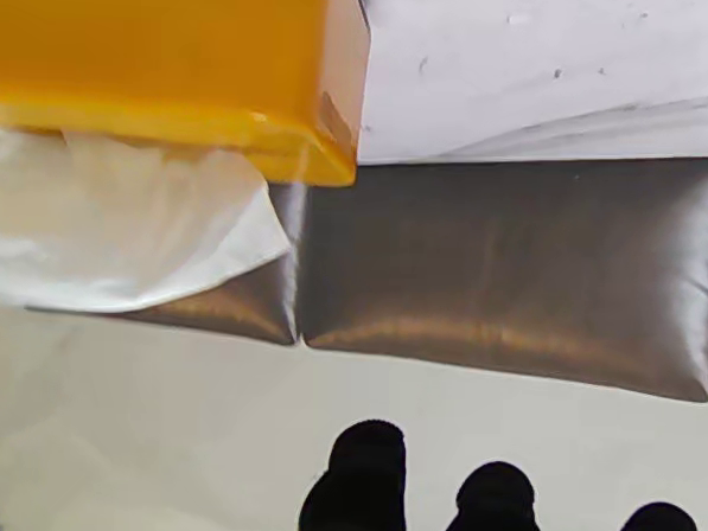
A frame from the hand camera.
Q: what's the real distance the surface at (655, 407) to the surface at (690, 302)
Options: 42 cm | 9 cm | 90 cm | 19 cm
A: 9 cm
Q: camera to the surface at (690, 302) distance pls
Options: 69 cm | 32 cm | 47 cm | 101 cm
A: 47 cm
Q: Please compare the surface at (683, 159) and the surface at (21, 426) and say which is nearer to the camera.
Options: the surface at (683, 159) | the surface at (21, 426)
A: the surface at (683, 159)
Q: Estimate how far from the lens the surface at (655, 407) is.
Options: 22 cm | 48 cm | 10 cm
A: 48 cm
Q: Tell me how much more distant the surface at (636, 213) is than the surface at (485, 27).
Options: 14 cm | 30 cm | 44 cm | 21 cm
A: 21 cm
